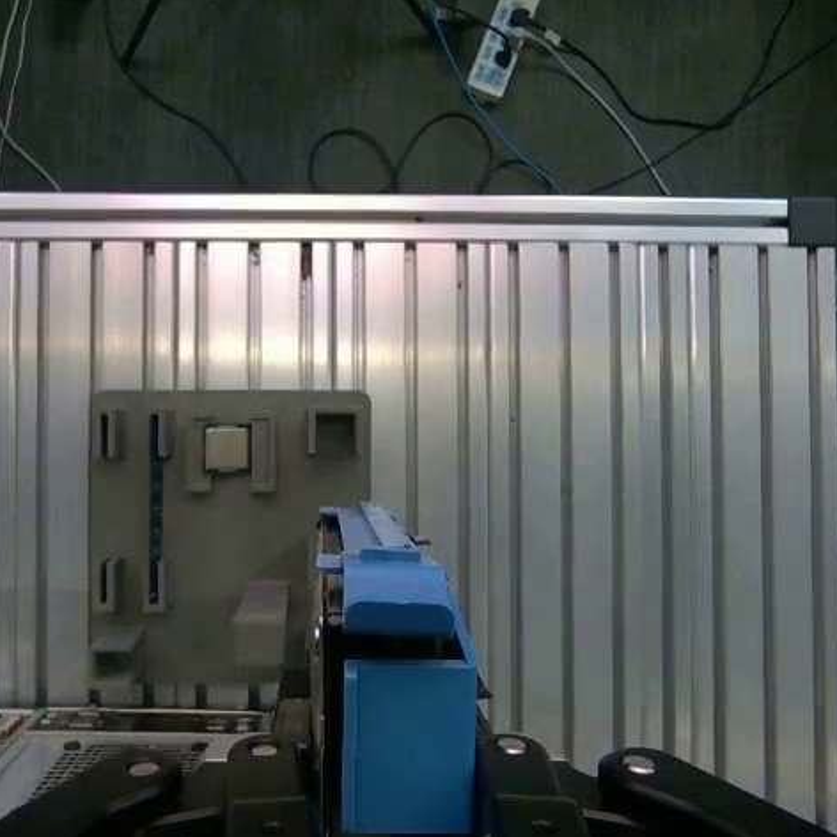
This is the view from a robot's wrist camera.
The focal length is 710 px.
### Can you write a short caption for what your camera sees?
A blue object held over a ridged metal table, beside a grey fixture holding small parts.

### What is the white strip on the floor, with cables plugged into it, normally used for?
Powering several electrical devices

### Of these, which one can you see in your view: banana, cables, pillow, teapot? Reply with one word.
Cables

### How long would a straight line from the grey holder at (172, 584) to the slatted metal table at (619, 440) be?
0.358 m.

### Is the small square chip at (227, 447)'s width bigger than 0.01 m? Answer yes or no.
Yes.

